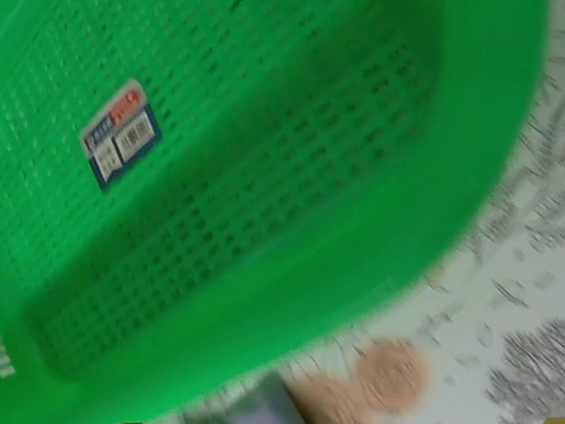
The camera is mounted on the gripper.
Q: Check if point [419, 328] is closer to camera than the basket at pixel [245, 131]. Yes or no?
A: yes
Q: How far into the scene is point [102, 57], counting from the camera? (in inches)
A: Its depth is about 10.9 in.
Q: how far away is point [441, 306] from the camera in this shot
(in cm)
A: Roughly 18.6 cm from the viewpoint.
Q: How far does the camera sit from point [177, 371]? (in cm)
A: Around 12.3 cm.
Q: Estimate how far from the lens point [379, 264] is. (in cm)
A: The camera is 9.4 cm from point [379, 264].
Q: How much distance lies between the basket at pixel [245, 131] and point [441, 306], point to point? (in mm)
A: I'd say 111 mm.
